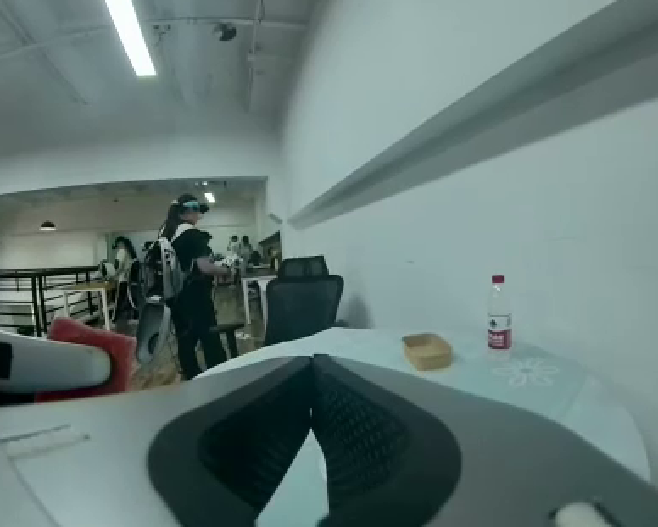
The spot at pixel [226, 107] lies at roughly 2.878 metres from the camera.
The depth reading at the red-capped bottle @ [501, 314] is 0.598 metres.
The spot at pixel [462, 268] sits 0.919 metres from the camera.
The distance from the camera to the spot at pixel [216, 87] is 2.509 metres.
